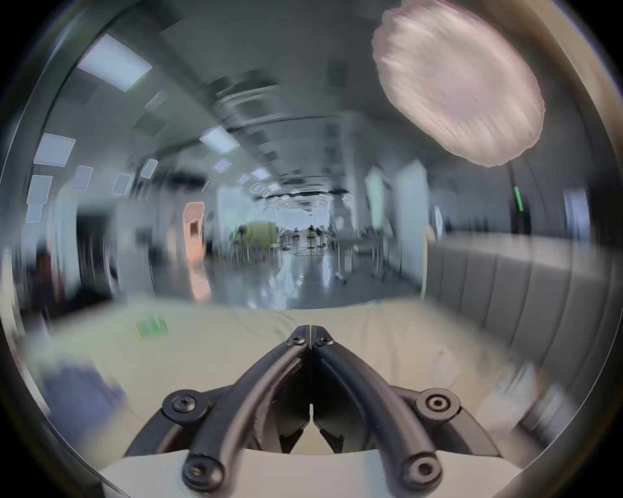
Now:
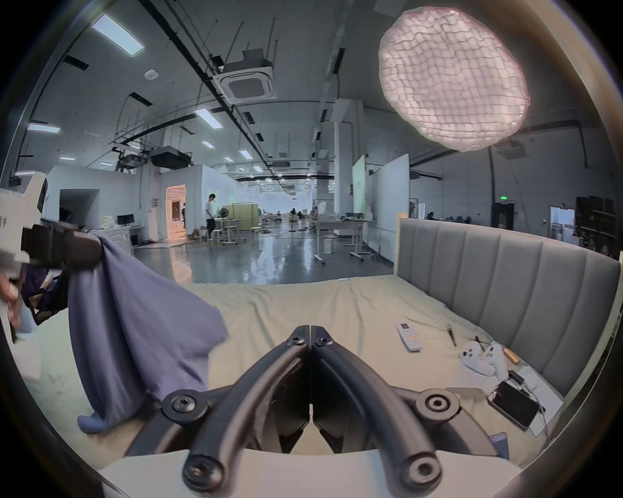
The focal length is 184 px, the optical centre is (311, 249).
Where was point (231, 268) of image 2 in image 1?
[249, 285]
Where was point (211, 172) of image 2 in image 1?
[227, 192]
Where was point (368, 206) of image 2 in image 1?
[387, 220]
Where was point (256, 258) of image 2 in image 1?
[274, 276]
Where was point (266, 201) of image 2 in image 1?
[283, 219]
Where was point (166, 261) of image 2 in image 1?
[184, 281]
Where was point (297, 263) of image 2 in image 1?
[316, 281]
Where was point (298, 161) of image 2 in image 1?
[312, 178]
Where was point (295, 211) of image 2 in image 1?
[313, 228]
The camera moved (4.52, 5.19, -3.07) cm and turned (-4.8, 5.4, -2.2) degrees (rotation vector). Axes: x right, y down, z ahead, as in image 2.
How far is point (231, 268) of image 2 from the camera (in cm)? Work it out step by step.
Same point in image 1: (249, 285)
Lens distortion: small
Corrected for the turn = (249, 285) rotated by (4.8, -5.4, 2.2) degrees = (229, 267)
Disparity in x = 229 − 231 = -2 px, too small to triangulate
Depth ≈ 303.0 cm
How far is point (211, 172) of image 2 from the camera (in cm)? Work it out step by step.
Same point in image 1: (227, 192)
Lens distortion: too large to triangulate
Depth ≈ 638.9 cm
